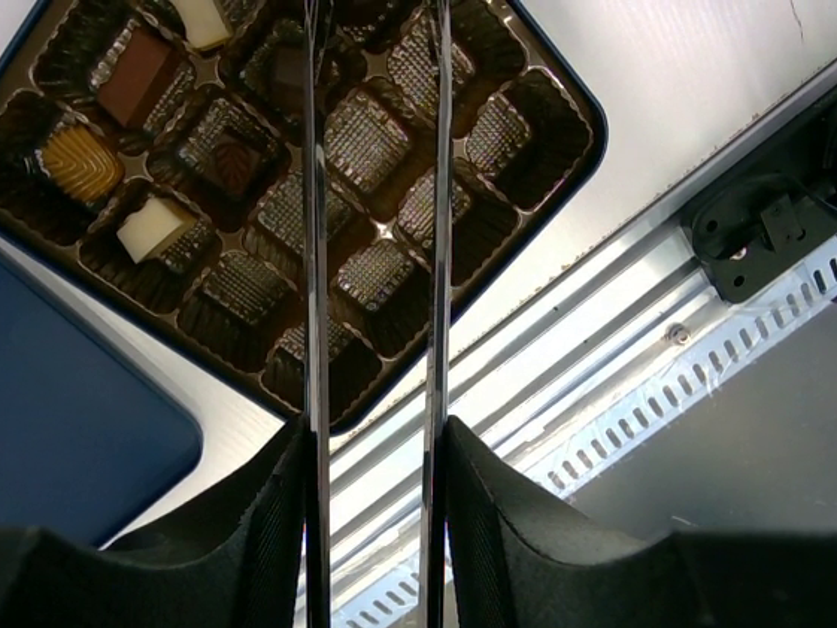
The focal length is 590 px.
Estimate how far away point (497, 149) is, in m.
0.28
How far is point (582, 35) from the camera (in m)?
0.27
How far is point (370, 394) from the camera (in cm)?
26.1
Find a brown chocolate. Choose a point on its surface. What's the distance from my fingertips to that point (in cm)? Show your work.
Where the fingertips would meet: pixel (374, 433), depth ≈ 14.9 cm
Brown chocolate: pixel (149, 63), depth ≈ 21.9 cm
Ahead = object depth − fingertip depth = 21.9 − 14.9 = 7.0 cm
Right of the fingertips ≈ -8.7 cm
Down from the fingertips ≈ -13.1 cm
Total distance = √(ahead² + right² + down²) = √(7.0² + (-8.7)² + (-13.1)²) = 17.2 cm
